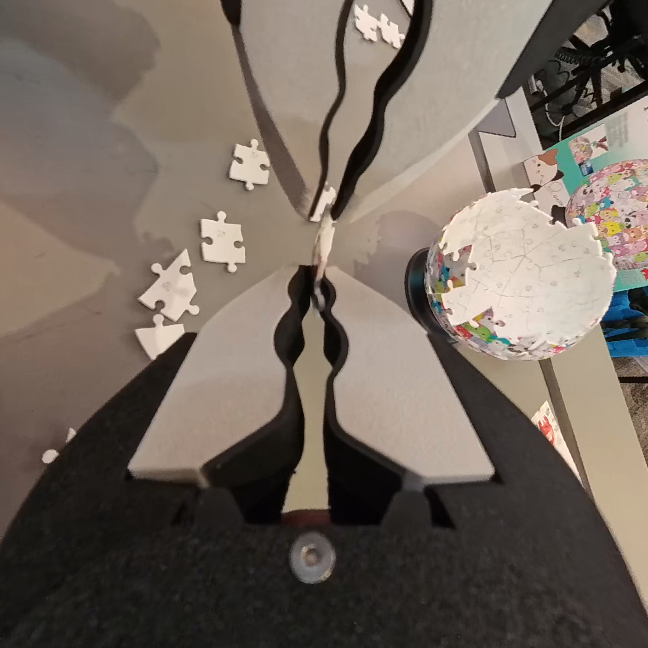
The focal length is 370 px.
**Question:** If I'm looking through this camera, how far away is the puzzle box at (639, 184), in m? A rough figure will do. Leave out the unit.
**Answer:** 0.40

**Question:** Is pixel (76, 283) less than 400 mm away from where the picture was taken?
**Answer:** Yes

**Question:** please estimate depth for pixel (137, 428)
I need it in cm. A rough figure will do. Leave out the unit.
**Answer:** 7

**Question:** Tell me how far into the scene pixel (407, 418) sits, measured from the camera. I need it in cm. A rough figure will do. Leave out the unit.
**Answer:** 7

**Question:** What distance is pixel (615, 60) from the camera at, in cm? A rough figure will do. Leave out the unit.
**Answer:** 165

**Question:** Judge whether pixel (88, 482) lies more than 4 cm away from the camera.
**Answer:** Yes

